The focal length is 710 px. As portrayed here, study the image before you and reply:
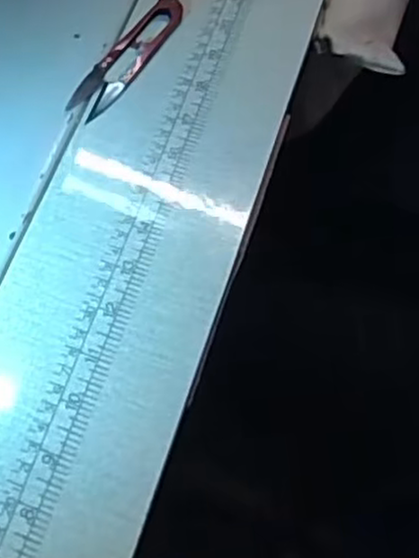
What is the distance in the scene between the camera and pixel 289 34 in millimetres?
460

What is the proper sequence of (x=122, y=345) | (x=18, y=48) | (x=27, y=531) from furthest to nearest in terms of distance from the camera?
1. (x=18, y=48)
2. (x=122, y=345)
3. (x=27, y=531)

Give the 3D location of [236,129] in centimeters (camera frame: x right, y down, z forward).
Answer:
(1.6, -9.0, 42.4)

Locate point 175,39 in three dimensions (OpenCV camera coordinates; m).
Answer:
(-0.021, -0.152, 0.441)

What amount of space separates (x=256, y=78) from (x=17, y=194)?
0.166 metres

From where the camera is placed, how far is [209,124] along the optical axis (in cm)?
42.4

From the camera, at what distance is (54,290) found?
0.377m

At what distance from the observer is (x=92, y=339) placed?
371 millimetres

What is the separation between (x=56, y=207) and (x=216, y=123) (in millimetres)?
109

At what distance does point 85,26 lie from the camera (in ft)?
1.435

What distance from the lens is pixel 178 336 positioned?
1.242 ft

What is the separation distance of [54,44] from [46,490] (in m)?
0.264

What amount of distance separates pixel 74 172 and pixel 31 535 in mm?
189

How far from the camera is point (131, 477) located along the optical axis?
0.352 m

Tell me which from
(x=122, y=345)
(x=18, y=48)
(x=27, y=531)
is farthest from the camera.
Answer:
(x=18, y=48)

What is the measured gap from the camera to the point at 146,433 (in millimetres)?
360

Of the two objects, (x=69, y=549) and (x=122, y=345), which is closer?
(x=69, y=549)

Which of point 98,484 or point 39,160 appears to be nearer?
point 98,484

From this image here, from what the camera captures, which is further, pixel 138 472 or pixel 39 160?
pixel 39 160

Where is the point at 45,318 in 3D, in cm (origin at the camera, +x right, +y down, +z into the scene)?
(-8.6, 2.1, 37.2)

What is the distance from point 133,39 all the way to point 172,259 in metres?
0.149

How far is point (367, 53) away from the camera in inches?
18.81

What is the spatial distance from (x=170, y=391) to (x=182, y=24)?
23.3 centimetres
